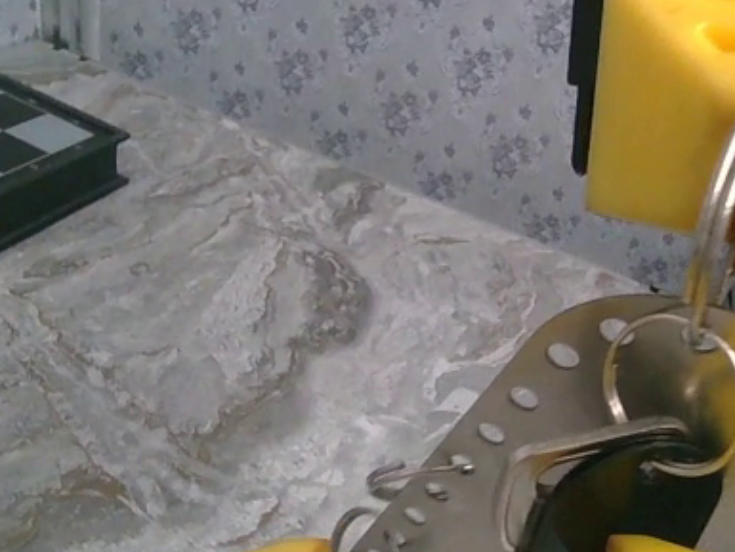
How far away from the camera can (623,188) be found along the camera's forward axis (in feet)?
0.305

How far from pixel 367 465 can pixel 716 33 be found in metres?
0.380

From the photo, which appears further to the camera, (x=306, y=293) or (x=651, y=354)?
(x=306, y=293)

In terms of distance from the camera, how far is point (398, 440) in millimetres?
452

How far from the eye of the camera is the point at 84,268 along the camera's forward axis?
20.36 inches

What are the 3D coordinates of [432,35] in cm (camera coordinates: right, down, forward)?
(6.1, -22.3, 69.8)

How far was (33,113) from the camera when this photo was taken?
0.579 meters

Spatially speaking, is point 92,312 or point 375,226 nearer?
point 92,312

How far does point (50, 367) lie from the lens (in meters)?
0.445

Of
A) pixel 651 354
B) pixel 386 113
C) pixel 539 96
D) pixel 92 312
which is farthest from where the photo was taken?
pixel 386 113

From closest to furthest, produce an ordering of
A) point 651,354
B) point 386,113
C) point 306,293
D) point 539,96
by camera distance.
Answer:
point 651,354, point 306,293, point 539,96, point 386,113

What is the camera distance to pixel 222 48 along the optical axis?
2.585 feet

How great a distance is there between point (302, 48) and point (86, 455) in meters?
0.480

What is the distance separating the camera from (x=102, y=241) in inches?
21.38

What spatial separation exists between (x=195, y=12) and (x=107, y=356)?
0.446 meters

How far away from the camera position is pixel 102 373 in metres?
0.449

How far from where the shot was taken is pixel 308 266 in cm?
57.0

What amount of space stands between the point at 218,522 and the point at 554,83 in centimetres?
48.5

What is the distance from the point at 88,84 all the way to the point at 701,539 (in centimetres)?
72.4

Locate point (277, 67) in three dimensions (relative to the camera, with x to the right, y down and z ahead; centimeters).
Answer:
(-8.8, -20.9, 77.5)

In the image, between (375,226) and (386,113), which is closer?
(375,226)

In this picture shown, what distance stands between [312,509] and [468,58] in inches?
17.93

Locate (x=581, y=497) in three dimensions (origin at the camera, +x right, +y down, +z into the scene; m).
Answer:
(0.026, 0.027, 0.088)
